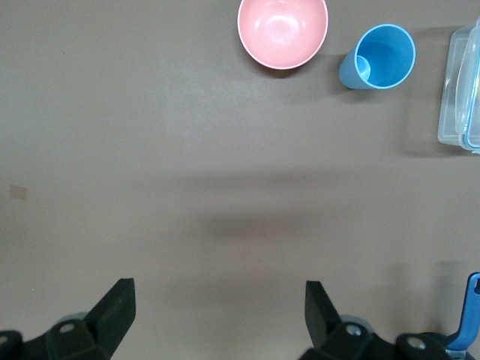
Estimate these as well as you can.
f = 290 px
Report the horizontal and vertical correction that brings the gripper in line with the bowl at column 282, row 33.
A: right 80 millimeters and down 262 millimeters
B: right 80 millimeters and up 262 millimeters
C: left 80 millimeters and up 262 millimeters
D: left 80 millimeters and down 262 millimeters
B: right 80 millimeters and up 262 millimeters
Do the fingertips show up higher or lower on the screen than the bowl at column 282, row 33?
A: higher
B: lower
B: lower
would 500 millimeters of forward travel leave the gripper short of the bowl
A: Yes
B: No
B: No
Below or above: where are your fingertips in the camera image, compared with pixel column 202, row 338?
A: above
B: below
A: above
